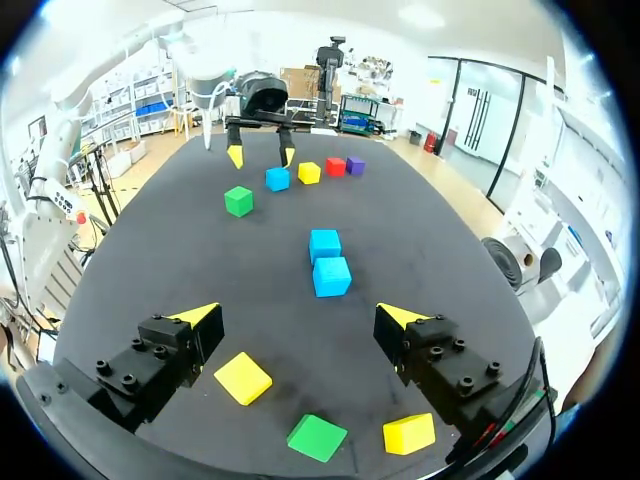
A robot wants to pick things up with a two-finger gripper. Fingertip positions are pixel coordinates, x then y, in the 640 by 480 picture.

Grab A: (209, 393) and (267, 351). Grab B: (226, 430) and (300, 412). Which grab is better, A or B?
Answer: A

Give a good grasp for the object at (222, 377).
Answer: [[225, 358], [271, 405]]

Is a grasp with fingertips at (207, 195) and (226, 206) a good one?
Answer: No

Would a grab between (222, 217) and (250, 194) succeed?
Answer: Yes

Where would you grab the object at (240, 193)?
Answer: [[221, 210], [257, 201]]

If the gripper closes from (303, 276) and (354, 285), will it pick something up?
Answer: Yes

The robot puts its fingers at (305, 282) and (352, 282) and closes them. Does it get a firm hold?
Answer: Yes

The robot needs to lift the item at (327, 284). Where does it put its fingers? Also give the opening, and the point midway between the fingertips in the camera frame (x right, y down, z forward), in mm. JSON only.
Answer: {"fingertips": [[304, 284], [352, 280]], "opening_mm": 53, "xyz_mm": [24, 52, 216]}

